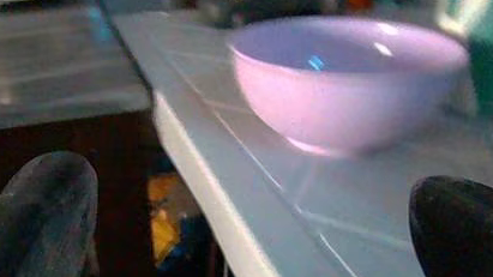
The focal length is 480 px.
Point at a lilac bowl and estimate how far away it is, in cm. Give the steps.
Pixel: (343, 86)
Endpoints: (240, 86), (452, 86)
Span in pixels = 452 - 240 = 212 px
Actual span: about 12.2 cm
Depth = focal length * actual span / span in pixels = 480 * 12.2 / 212 = 27.6 cm
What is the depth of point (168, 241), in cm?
86.1
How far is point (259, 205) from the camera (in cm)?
25.9
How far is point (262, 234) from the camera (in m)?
0.237
